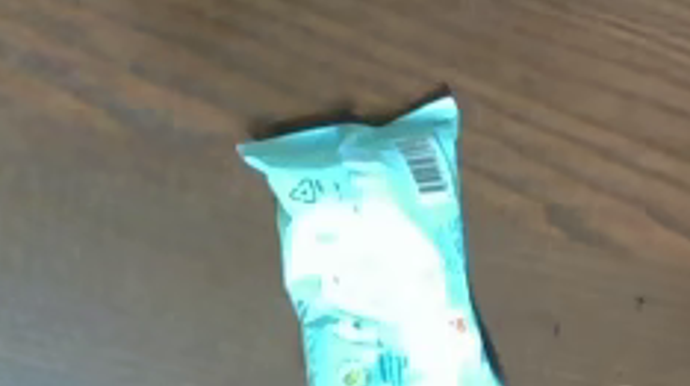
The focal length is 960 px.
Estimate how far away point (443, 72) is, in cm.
37.6
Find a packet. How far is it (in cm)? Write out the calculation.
Position in the image: (364, 181)
Endpoints: (295, 310), (464, 270)
Apparent span = sqrt((464 - 295)**2 + (310 - 270)**2) = 174 px
Real span ~ 6.1 cm
Distance = focal length * real span / apparent span = 960 * 6.1 / 174 = 33.7 cm
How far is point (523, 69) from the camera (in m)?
0.38
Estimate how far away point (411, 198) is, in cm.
33.5
